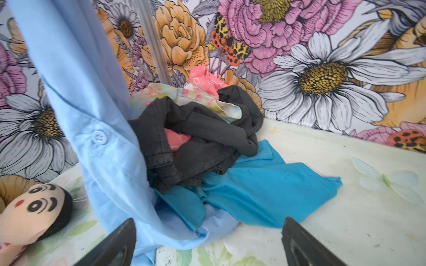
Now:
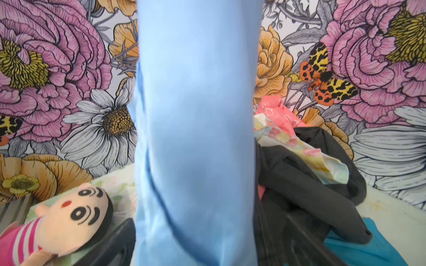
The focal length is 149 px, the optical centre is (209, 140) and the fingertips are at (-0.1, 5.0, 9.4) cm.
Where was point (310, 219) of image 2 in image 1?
[219, 146]
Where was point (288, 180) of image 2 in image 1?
[200, 124]
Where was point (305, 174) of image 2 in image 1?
[212, 118]
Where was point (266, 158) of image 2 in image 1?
[181, 112]
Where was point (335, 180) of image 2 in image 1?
[232, 118]
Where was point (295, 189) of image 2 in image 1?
[204, 129]
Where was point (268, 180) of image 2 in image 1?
[186, 128]
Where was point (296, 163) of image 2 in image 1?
[204, 111]
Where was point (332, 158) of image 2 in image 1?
[227, 103]
